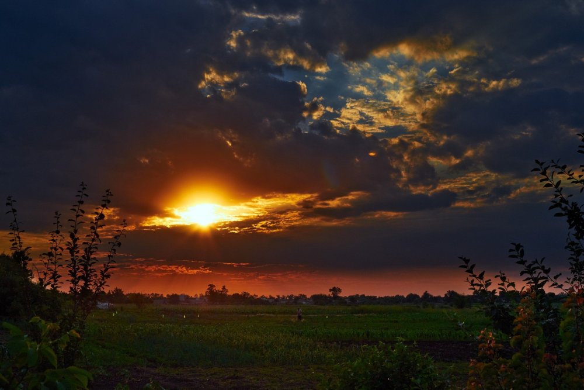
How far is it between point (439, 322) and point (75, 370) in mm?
52620

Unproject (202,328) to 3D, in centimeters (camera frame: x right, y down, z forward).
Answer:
(-663, 991, 3241)

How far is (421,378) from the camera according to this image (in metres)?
7.79

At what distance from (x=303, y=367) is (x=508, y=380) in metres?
15.8

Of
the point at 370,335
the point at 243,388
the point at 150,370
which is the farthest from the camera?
the point at 370,335

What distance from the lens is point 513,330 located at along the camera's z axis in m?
5.14

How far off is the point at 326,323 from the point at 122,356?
32.3 meters

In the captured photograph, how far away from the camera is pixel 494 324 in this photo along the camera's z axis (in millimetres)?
5859

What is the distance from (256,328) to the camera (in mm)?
34625

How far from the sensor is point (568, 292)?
4.42 meters

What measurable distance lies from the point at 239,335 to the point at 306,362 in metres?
7.51

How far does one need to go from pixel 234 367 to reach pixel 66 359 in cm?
948

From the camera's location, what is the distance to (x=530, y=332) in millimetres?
4703

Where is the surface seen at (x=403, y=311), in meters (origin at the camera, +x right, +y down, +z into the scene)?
(19.40, 20.26, 75.56)

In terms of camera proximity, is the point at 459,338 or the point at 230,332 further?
the point at 459,338

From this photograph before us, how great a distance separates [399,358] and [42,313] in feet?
31.7

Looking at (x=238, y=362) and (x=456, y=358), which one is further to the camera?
(x=456, y=358)

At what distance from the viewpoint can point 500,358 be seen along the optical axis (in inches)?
202

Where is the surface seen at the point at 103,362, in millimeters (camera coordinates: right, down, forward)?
(-7797, 6938, 18031)

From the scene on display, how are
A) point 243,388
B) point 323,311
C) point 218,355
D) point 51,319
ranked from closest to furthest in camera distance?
point 51,319
point 243,388
point 218,355
point 323,311

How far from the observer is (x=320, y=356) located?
2164 centimetres

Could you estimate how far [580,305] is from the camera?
14.3 ft
